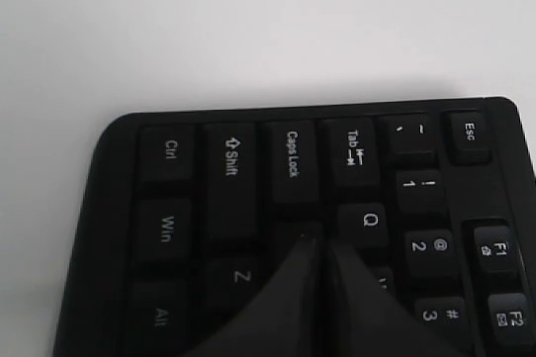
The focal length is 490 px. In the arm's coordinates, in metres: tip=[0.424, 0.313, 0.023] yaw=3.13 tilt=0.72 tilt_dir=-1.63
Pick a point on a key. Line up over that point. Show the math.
Key: pixel (231, 141)
Where the gripper would land: (312, 307)
Error right in the picture ≈ -0.028 m
Error up in the picture ≈ 0.048 m
Picture right, in the arm's axes = (cos(yaw), sin(yaw)) = (cos(3.13), sin(3.13)) = (-1.000, 0.012)
Picture up, in the arm's axes = (-sin(yaw), cos(yaw)) = (-0.012, -1.000)
Move = error right × picture right + error up × picture up = -0.028 × (-1.000, 0.012) + 0.048 × (-0.012, -1.000) = (0.027, -0.048) m
New position = tip + move = (0.424, 0.313) + (0.027, -0.048) = (0.451, 0.265) m
Length of the move = √(0.027² + (-0.048)²) = 0.055 m
Lined up before the move (within 0.02 m)? 0.055 ≥ 0.02, so no
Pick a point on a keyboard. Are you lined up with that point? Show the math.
Keyboard: pixel (201, 200)
Where the gripper would land: (312, 307)
Error right in the picture ≈ -0.034 m
Error up in the picture ≈ 0.029 m
Picture right, in the arm's axes = (cos(yaw), sin(yaw)) = (cos(3.13), sin(3.13)) = (-1.000, 0.012)
Picture up, in the arm's axes = (-sin(yaw), cos(yaw)) = (-0.012, -1.000)
Move = error right × picture right + error up × picture up = -0.034 × (-1.000, 0.012) + 0.029 × (-0.012, -1.000) = (0.034, -0.029) m
New position = tip + move = (0.424, 0.313) + (0.034, -0.029) = (0.458, 0.284) m
Length of the move = √(0.034² + (-0.029)²) = 0.045 m
Lined up (within 0.02 m)? 0.045 ≥ 0.02, so no
